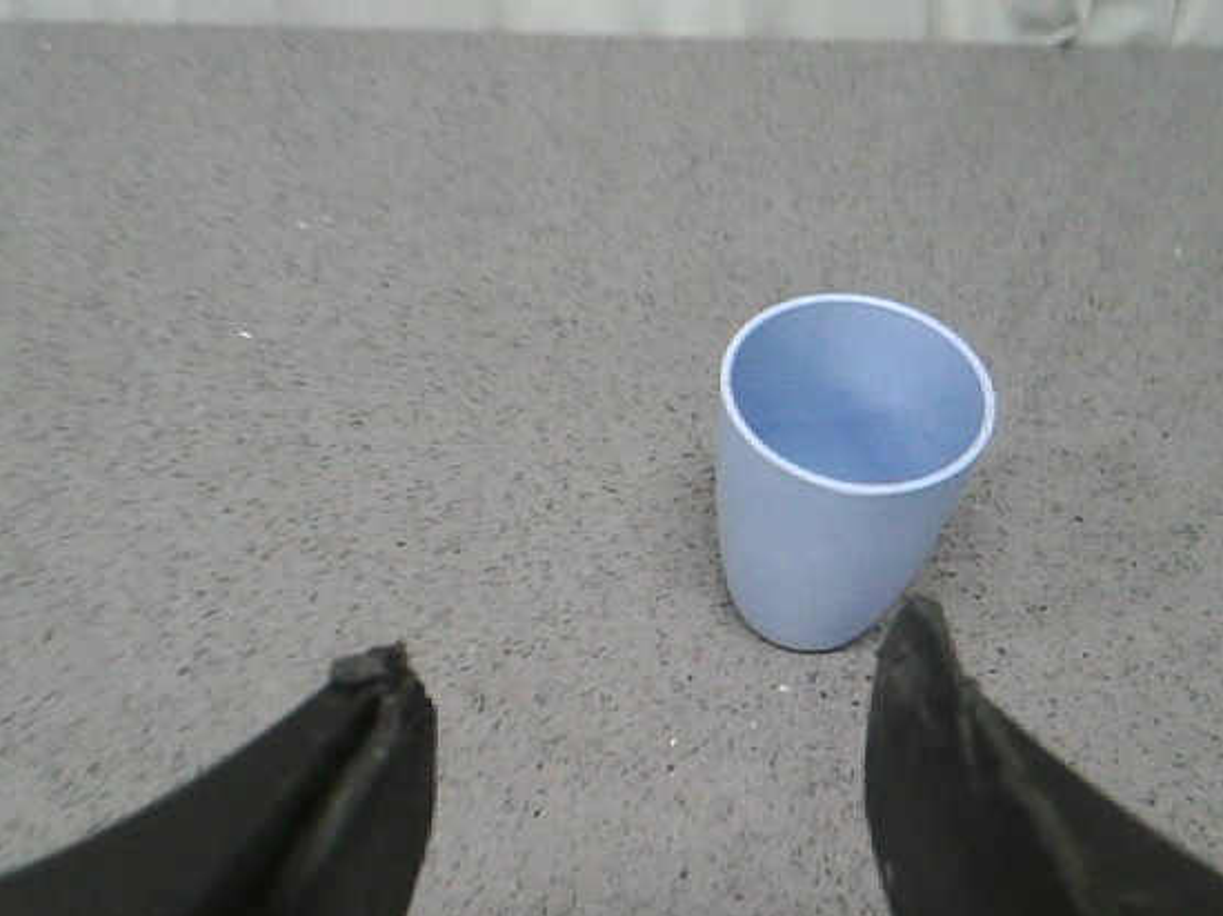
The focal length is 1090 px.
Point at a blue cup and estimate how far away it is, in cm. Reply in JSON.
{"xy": [859, 405], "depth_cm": 36.7}
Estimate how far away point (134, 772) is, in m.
0.340
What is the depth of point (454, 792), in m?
0.340
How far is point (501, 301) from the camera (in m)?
0.488
